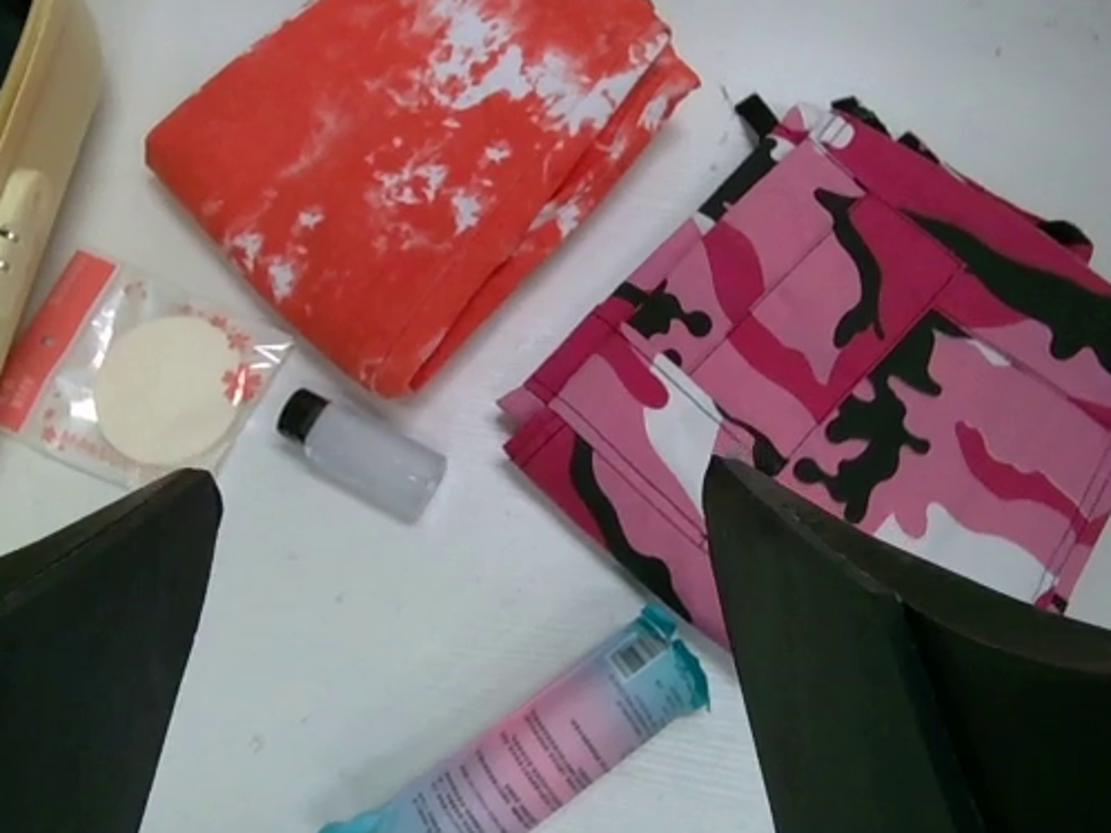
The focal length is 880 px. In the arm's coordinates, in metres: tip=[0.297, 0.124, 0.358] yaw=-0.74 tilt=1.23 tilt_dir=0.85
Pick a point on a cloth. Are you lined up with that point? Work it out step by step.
Cloth: at (413, 141)
Where the gripper would land, going straight down: (518, 628)
Error right in the picture ~ -0.053 m
Error up in the picture ~ 0.266 m
Picture right, in the arm's axes = (cos(yaw), sin(yaw)) = (cos(-0.74), sin(-0.74)) = (0.738, -0.674)
Picture up, in the arm's axes = (-sin(yaw), cos(yaw)) = (0.674, 0.738)
Move = error right * picture right + error up * picture up = -0.053 * (0.738, -0.674) + 0.266 * (0.674, 0.738) = (0.140, 0.232) m
Target = tip + move = (0.297, 0.124) + (0.140, 0.232) = (0.437, 0.356) m
Distance to move = sqrt(0.140**2 + 0.232**2) = 0.271 m
Lined up (within 0.02 m)? 0.271 >= 0.02, so no
